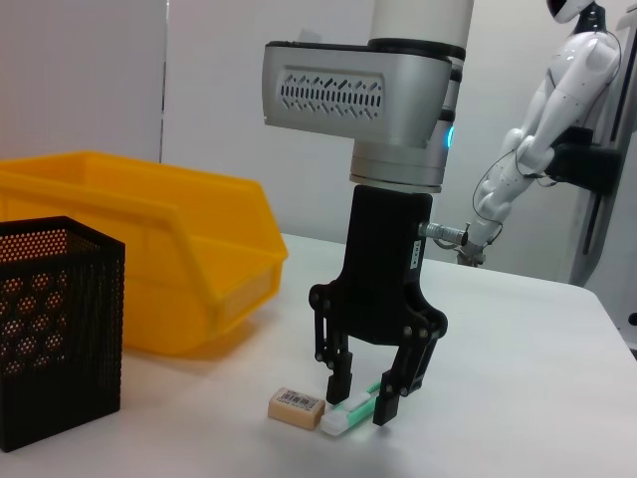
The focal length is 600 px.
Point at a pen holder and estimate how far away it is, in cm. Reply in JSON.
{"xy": [55, 334], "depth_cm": 33.3}
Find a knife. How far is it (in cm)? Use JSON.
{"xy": [350, 412], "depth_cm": 38.7}
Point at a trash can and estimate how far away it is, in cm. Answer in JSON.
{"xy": [150, 250], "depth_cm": 42.7}
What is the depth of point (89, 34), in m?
0.781
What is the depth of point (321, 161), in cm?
83.5
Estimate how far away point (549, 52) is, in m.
2.246
